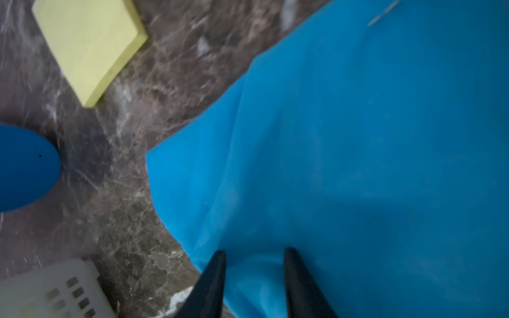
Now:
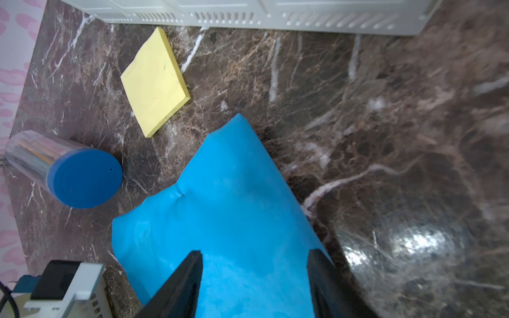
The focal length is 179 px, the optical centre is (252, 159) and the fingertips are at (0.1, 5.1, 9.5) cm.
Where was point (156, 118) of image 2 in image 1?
[96, 75]
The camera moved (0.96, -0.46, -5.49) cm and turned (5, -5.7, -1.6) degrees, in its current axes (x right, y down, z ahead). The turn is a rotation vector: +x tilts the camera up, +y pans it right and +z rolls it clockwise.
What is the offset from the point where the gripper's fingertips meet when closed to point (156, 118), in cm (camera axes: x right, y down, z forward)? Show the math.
In image 1: (96, 75)
Lens distortion: small
With the camera's turn undone = (96, 75) rotated by (-5, 5.7, 1.6) degrees = (131, 95)
Parallax in x = 131 - 156 = -25 px
Pixels from centre = 131 - 252 = -121 px
Depth = (focal length * move right - pixels from centre * move ahead) / parallax = (179 * 0.96 - (-121) * (-5.49)) / (-25) = (171.84 - 664.29) / (-25) = -492.45 / (-25) = 19.7 cm
Right of the camera ~ -10.6 cm
Down from the camera ~ -4.2 cm
From the fingertips = (right, down, depth) - fingertips = (-10.6, -4.2, 19.7) - (0.1, 5.1, 9.5) = (-10.7, -9.3, 10.2) cm
Between the fingers? no
